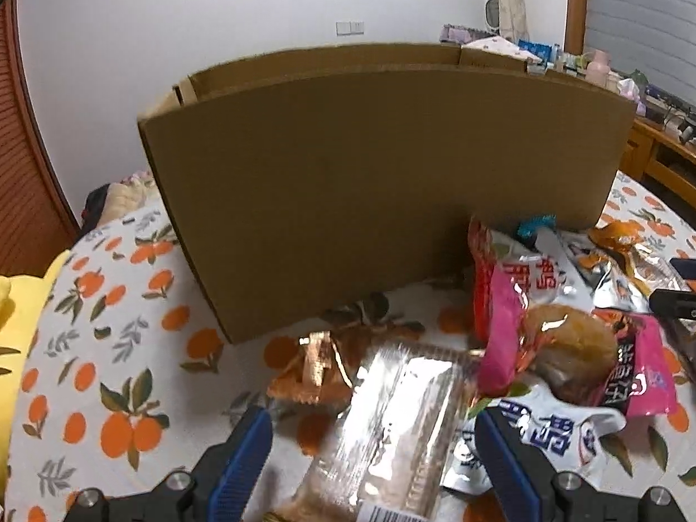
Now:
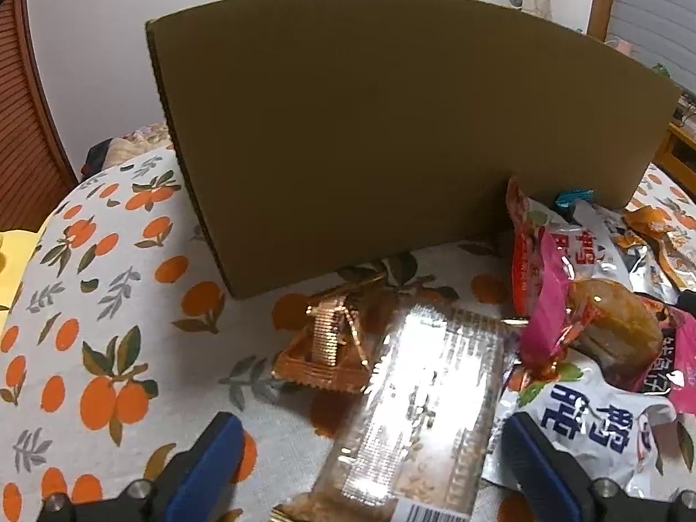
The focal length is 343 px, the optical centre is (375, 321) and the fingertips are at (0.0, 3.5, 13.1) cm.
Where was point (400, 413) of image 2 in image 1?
[368, 433]
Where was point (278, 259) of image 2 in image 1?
[265, 308]
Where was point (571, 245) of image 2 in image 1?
[532, 273]
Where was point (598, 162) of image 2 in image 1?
[556, 189]
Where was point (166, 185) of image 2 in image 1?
[166, 239]
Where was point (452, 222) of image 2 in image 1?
[419, 261]
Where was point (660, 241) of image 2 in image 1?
[626, 254]
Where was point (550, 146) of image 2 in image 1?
[503, 184]
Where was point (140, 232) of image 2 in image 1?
[146, 284]
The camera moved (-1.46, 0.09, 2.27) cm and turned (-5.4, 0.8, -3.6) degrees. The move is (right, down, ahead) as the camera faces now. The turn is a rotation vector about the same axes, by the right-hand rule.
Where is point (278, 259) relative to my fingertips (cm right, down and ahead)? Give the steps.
In image 1: (265, 308)
Lens distortion: small
Without the rotation = (265, 308) rotated by (5.4, -0.8, 3.6) degrees = (261, 268)
Parallax in x = 261 - 278 = -17 px
Pixels from centre = 261 - 375 = -114 px
Depth = (focal length · move right - pixels from centre · move ahead) / parallax = (343 · (-1.46) - (-114) · 2.27) / (-17) = (-500.78 - (-258.78)) / (-17) = -242 / (-17) = 14.2 cm
Right of the camera ≈ -4.2 cm
Down from the camera ≈ -2.7 cm
Offset = (right, down, depth) - fingertips = (-4.2, -2.7, 14.2) - (0.0, 3.5, 13.1) = (-4.2, -6.2, 1.1) cm
Is that point where the fingertips would close? no
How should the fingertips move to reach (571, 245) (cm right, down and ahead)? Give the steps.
In image 1: (532, 273)
Lens distortion: too large to triangulate
Estimated depth ≈ 15.2 cm
Right of the camera ≈ 10.1 cm
Down from the camera ≈ -3.9 cm
Offset = (right, down, depth) - fingertips = (10.1, -3.9, 15.2) - (0.0, 3.5, 13.1) = (10.1, -7.4, 2.1) cm
Is that point where the fingertips would close? no
